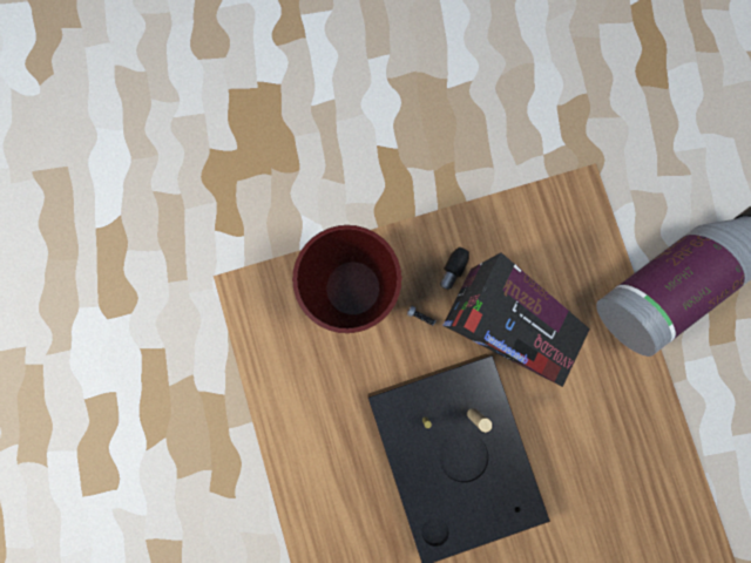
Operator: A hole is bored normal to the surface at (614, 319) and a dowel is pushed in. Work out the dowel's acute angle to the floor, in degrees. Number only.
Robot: 0
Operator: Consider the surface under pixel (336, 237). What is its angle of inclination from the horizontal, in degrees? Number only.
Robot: 83
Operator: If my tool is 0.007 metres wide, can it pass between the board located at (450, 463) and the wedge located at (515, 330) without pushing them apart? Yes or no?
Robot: No.
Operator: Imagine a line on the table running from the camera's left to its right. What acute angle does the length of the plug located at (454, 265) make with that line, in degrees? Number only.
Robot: 63
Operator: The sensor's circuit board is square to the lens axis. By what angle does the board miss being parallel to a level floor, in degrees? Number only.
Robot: 5
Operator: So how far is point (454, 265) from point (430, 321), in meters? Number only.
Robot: 0.049
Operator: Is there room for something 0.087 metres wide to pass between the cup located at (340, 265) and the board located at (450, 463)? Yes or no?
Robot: No.
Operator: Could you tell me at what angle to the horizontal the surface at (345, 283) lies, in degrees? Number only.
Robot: 0
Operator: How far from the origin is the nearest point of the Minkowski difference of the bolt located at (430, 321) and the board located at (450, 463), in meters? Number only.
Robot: 0.035
